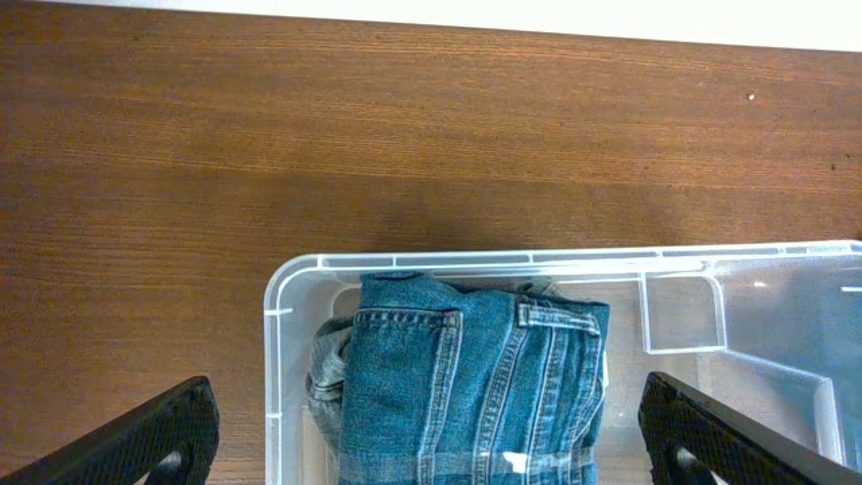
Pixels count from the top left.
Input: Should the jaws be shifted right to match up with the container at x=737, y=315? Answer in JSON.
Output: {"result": true}
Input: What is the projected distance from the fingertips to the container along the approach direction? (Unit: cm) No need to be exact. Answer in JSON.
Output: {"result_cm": 27}
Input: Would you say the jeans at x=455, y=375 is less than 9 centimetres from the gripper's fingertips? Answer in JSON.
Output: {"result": false}
